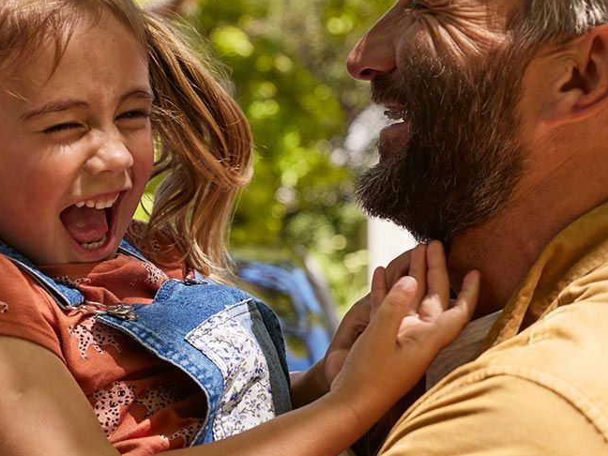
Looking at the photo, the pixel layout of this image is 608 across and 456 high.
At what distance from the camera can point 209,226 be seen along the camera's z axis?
2.18 metres

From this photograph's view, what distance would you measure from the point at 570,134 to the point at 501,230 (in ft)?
0.43

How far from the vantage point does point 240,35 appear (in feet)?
40.6

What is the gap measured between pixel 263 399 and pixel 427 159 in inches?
15.6

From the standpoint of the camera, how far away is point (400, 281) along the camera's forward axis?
1.52 meters

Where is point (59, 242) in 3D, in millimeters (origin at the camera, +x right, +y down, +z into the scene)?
(-311, 19, 1785)

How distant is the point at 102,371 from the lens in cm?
167

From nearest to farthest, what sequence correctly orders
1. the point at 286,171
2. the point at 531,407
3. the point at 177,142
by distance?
the point at 531,407
the point at 177,142
the point at 286,171

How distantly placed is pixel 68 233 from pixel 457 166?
530 millimetres

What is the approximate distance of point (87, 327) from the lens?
1.71m

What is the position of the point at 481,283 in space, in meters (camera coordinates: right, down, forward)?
(0.19, 0.06, 1.62)

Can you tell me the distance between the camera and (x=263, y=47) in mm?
12411

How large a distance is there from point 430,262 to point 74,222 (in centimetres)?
50

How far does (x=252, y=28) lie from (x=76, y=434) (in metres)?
22.8

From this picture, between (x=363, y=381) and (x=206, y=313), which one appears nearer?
(x=363, y=381)

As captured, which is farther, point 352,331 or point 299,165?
point 299,165

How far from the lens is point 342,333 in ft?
5.57

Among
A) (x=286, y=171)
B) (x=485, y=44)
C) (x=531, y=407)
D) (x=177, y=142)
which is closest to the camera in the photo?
(x=531, y=407)

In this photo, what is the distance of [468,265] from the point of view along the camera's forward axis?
5.33ft

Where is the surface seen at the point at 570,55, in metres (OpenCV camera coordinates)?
(0.26, -0.17, 1.48)

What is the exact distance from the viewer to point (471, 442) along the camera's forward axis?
1.25m

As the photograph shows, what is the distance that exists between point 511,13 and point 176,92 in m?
0.70

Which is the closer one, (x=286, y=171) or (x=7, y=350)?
(x=7, y=350)
